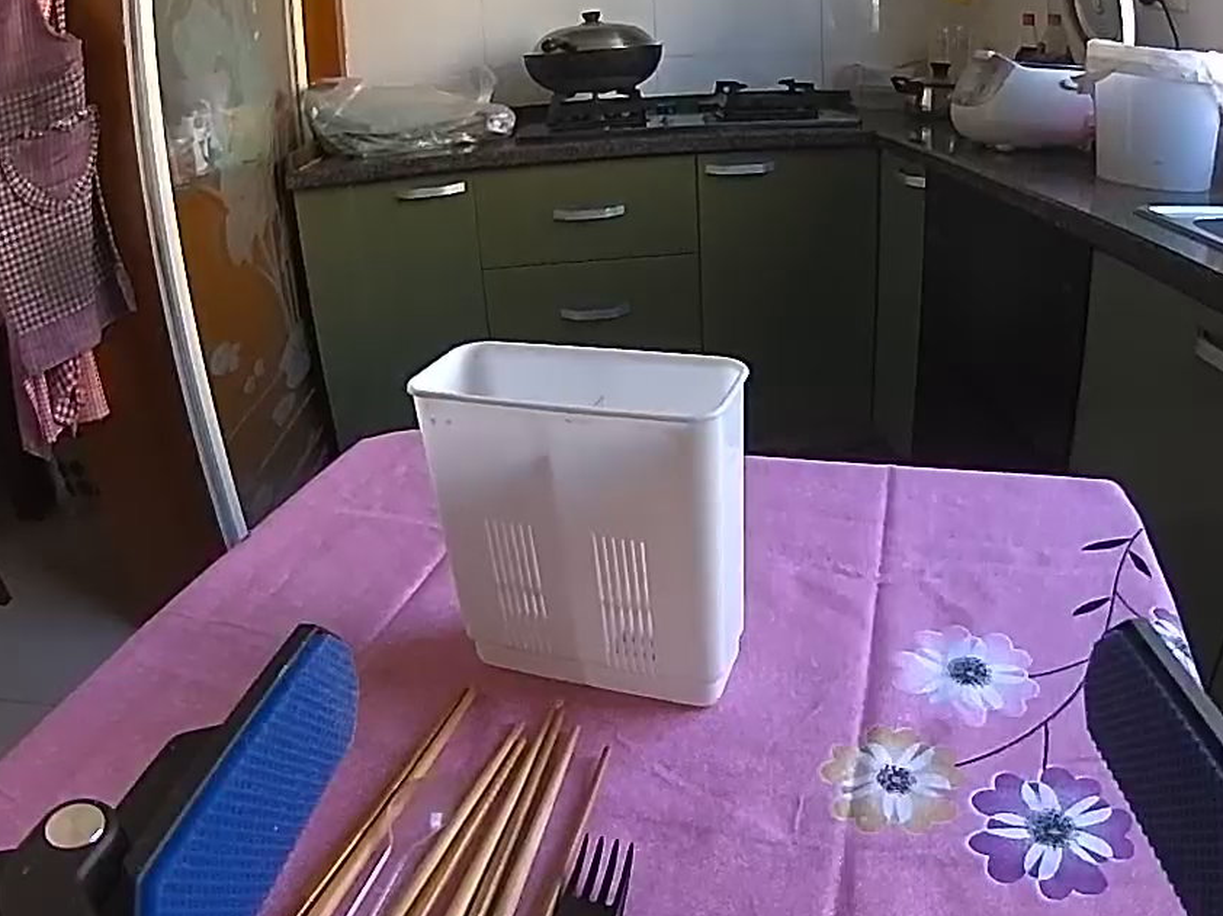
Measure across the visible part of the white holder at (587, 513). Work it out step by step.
Real size ≈ 16.4 cm
Opposite edges: (572, 683), (578, 346)
Apparent size = √((578 − 572)² + (683 − 346)²) = 337 px
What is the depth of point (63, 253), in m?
1.128
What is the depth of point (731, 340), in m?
2.003
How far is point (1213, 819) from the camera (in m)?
0.074
